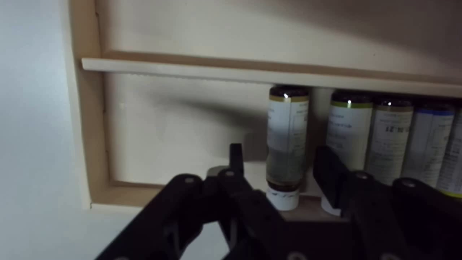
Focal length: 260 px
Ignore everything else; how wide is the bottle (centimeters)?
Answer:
~2.4 centimeters
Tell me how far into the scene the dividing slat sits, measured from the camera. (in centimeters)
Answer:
~16.2 centimeters
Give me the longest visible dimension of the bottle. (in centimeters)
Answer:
~8.2 centimeters
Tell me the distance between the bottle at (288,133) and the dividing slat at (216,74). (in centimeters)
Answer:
~5.7 centimeters
